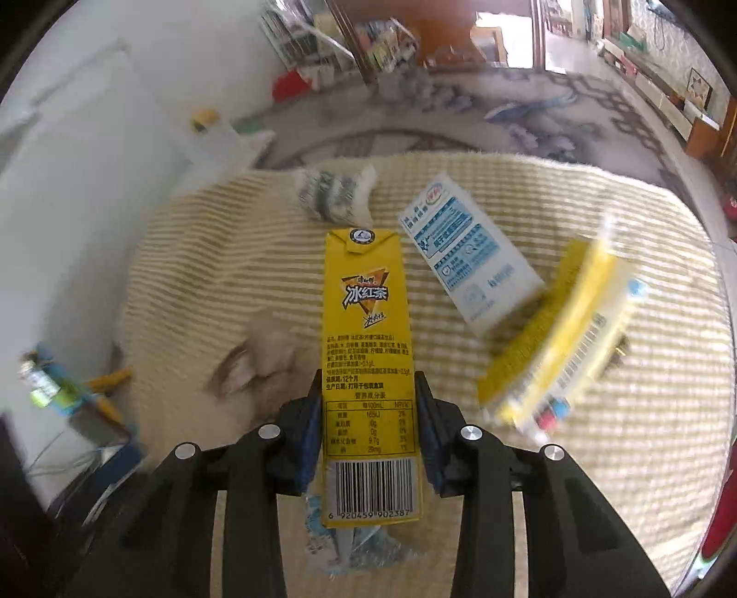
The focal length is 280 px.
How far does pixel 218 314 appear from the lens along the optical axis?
10.02 inches

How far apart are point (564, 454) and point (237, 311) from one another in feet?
0.86

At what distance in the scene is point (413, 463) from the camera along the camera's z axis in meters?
0.09

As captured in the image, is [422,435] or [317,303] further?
[317,303]

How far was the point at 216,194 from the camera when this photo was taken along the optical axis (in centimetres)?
31.0

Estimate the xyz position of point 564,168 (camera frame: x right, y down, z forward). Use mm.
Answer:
(182, -131, 192)

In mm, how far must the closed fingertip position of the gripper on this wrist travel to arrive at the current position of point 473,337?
80

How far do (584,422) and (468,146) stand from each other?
262mm

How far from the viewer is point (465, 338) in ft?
0.57

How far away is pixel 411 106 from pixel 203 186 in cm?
29.5

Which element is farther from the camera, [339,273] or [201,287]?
[201,287]

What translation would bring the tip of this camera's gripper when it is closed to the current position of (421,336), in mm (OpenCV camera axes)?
(33, -19, 54)

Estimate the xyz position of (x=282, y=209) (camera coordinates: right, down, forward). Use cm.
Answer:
(-9.3, -10.8, 28.3)

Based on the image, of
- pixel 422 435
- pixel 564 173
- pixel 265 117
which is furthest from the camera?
pixel 265 117

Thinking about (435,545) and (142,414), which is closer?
(435,545)

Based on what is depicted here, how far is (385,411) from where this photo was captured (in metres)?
0.10

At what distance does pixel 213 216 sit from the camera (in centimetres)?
30.9

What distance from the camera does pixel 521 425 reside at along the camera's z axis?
12.3cm

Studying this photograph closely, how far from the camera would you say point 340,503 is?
8.2cm

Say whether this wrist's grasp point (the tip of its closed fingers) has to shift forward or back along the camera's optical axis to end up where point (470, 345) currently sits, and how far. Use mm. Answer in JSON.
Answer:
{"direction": "forward", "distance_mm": 40}

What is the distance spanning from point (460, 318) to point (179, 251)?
1.039 feet

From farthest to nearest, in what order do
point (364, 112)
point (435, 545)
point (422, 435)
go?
1. point (364, 112)
2. point (435, 545)
3. point (422, 435)

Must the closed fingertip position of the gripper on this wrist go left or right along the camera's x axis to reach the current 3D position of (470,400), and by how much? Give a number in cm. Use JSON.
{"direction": "right", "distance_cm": 6.0}

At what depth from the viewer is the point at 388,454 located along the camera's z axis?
0.10 m

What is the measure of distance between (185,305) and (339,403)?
27.1cm

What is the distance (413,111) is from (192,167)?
0.38 meters

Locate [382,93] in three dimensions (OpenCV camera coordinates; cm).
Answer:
(2.1, -33.5, 34.4)
